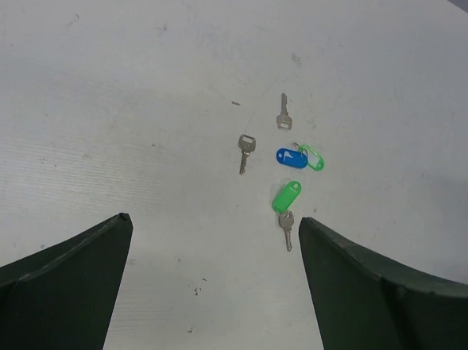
- How much do the fingers need to go left or right to get in line with the green key at pixel (286, 197)?
- 8.4cm right
- How far does the arm still need to advance before the fingertips are even with the green key at pixel (286, 197)?
- about 16.9cm
